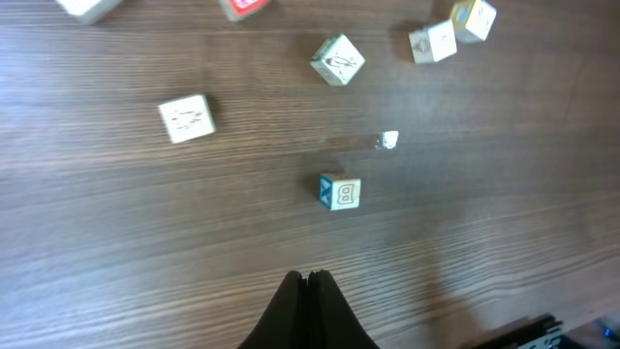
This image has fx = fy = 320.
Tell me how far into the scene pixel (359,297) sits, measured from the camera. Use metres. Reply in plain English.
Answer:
The z-distance from the camera to pixel (359,297) is 0.379 m.
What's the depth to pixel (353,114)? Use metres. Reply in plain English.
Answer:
Relative to the camera, pixel (353,114) sits at a depth of 0.314 m.
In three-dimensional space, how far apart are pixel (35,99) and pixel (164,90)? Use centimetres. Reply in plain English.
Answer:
The Euclidean distance from pixel (35,99) to pixel (164,90) measures 8.5 cm.
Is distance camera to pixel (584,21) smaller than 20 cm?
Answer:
no
